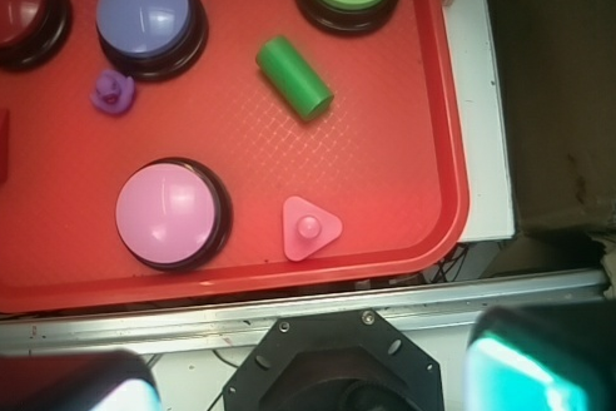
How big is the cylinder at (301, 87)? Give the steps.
Physical span ≈ 6.3 cm
Endpoints: (265, 43), (322, 112)
Span in the image = √((322 − 265)² + (112 − 43)²) = 89 px
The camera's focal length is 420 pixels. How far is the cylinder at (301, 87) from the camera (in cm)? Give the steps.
Distance = focal length × physical span ÷ span in the image = 420 × 6.3 ÷ 89 = 29.7 cm
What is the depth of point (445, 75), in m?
0.318
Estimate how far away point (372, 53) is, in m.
0.328
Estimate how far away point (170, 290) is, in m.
0.301
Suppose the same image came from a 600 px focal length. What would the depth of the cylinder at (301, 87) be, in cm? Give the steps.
Distance = focal length × physical span ÷ span in the image = 600 × 6.3 ÷ 89 = 42.5 cm
